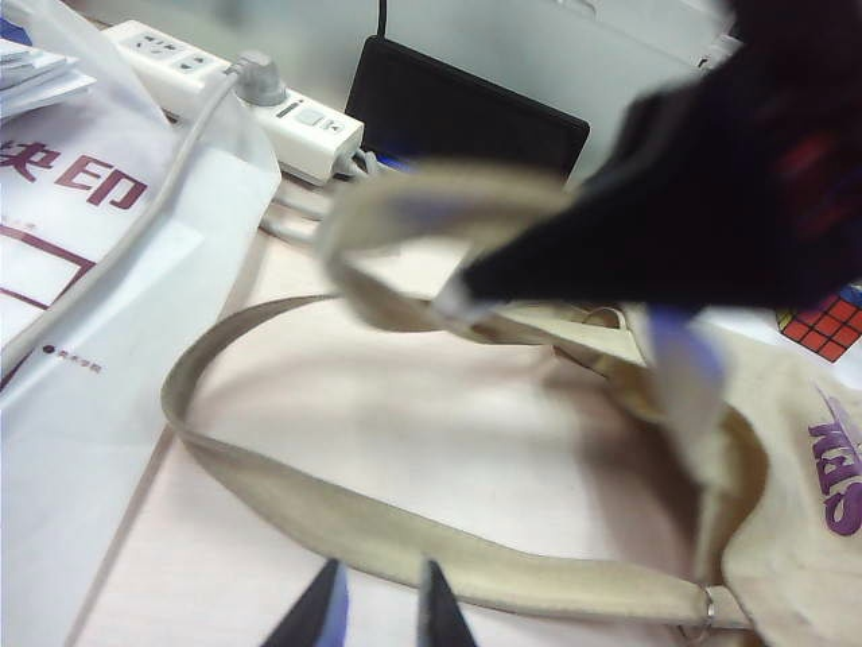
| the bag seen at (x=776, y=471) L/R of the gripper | right |
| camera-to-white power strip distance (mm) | 435 |
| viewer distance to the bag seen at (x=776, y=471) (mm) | 291 |
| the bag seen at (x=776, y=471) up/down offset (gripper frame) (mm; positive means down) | 122 |
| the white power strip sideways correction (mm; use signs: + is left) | 88 |
